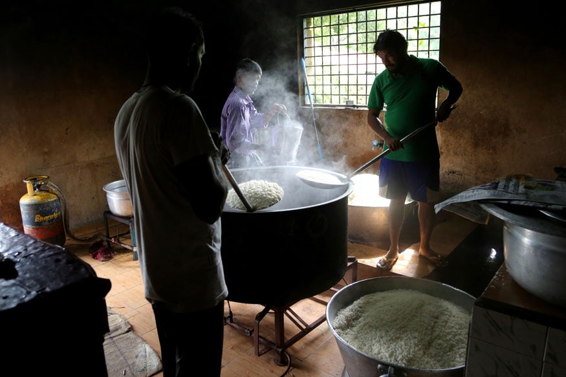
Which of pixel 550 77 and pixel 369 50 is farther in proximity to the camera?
pixel 369 50

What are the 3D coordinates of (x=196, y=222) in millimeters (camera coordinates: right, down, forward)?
(-352, 139, 1604)

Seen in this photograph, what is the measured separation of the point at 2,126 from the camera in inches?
193

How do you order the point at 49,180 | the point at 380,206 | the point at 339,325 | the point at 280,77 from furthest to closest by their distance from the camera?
the point at 280,77, the point at 49,180, the point at 380,206, the point at 339,325

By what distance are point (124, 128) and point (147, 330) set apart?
226 cm

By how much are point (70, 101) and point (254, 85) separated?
266 cm

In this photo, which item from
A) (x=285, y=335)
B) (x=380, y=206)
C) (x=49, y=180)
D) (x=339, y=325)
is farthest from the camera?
(x=49, y=180)

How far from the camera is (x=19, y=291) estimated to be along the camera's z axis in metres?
1.07

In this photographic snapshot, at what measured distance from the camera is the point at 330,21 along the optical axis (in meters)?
5.98

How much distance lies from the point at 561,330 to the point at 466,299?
134cm

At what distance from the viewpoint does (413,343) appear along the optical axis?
228 cm

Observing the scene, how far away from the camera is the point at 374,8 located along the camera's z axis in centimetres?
542

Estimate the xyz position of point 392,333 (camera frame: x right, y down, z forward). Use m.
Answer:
(0.66, 0.88, 2.38)

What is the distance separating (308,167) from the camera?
357 centimetres

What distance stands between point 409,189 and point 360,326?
1.58 metres

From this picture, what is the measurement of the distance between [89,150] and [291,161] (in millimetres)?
2951

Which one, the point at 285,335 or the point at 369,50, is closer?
the point at 285,335

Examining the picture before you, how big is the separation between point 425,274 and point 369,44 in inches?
138

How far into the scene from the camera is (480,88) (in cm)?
474

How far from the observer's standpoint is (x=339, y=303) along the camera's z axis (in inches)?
106

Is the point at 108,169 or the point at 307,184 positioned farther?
the point at 108,169

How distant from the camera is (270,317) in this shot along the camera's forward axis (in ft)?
11.4

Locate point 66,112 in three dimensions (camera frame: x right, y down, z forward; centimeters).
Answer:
(-299, -104, 544)
